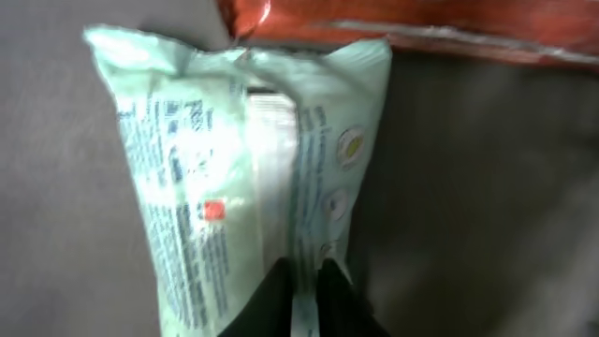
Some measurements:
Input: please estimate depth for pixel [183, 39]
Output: The depth is 0.093 metres.
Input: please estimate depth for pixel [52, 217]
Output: The depth is 0.099 metres.
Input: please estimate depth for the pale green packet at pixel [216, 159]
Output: The depth is 0.074 metres.
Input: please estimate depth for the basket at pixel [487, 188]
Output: The depth is 0.138 metres.
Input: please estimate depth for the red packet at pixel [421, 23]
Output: The depth is 0.093 metres.
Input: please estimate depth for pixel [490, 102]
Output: The depth is 0.126 metres.
